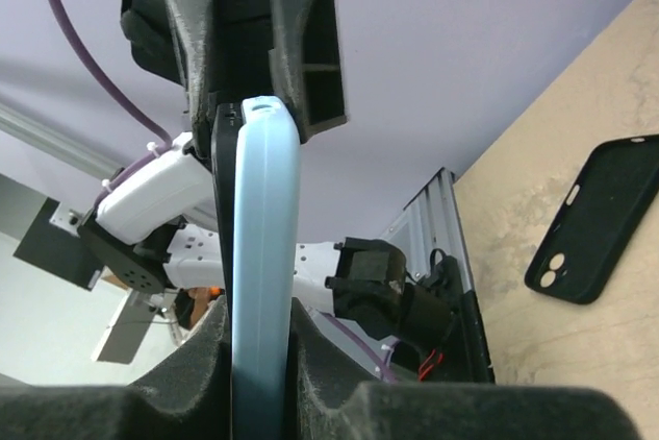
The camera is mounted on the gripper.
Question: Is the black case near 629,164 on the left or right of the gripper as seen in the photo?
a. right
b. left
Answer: a. right

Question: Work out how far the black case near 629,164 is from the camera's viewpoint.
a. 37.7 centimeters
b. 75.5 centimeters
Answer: a. 37.7 centimeters

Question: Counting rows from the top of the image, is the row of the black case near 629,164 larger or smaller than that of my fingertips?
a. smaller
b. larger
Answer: a. smaller

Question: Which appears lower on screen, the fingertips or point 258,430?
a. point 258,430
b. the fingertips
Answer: a. point 258,430

